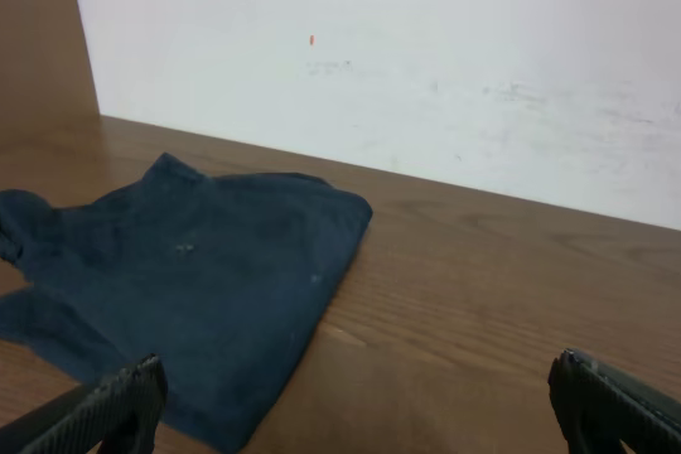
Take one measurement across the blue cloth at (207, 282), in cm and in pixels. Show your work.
Physical size ≈ 23.9 cm
Opposite edges: (20, 190), (311, 334)
Size in pixels = √((311 − 20)² + (334 − 190)²) = 325 px
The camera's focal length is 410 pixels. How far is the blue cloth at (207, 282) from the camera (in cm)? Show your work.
Distance = focal length × physical size ÷ size in pixels = 410 × 23.9 ÷ 325 = 30.2 cm
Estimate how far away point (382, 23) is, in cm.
53.4
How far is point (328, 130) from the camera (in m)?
0.62
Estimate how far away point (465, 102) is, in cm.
55.7
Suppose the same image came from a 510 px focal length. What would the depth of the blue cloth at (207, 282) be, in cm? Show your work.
Distance = focal length × physical size ÷ size in pixels = 510 × 23.9 ÷ 325 = 37.5 cm
